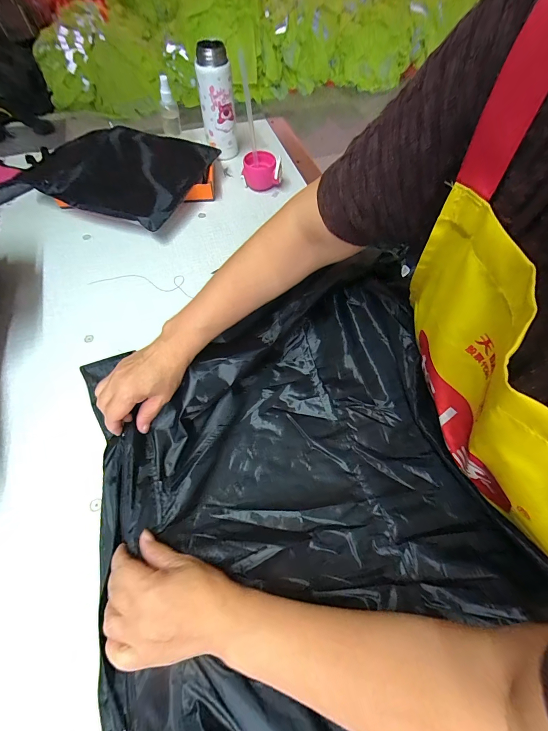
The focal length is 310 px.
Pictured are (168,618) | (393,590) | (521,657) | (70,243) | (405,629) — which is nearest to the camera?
(521,657)

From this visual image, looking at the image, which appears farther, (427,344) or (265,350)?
(265,350)

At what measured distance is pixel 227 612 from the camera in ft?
0.84

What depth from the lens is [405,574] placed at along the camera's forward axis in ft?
1.05

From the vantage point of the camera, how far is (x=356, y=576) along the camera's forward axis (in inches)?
12.58

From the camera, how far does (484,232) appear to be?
197mm

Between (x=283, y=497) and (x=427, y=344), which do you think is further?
(x=283, y=497)

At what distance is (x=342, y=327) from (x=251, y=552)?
1.037ft

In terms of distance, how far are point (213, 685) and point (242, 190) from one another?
763mm

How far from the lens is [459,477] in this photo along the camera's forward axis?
36.9 cm

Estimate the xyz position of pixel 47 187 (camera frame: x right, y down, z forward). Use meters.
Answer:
(-0.428, -0.337, 0.580)

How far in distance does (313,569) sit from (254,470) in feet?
0.39

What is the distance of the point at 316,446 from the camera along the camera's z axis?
388mm

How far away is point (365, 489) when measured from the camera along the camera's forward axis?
1.187 feet

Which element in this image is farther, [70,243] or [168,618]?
[70,243]

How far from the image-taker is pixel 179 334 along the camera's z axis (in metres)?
0.35

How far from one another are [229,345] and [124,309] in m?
0.22

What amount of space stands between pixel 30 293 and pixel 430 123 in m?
0.60

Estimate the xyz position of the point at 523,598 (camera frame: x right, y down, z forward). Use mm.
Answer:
(238, 222, 292)

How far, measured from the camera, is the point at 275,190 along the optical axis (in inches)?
25.62

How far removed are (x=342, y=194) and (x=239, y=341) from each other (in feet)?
0.68

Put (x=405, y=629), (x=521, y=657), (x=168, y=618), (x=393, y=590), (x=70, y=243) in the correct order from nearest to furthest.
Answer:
(x=521, y=657) → (x=405, y=629) → (x=168, y=618) → (x=393, y=590) → (x=70, y=243)

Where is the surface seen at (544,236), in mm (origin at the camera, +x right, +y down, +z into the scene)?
(155, -74, 176)
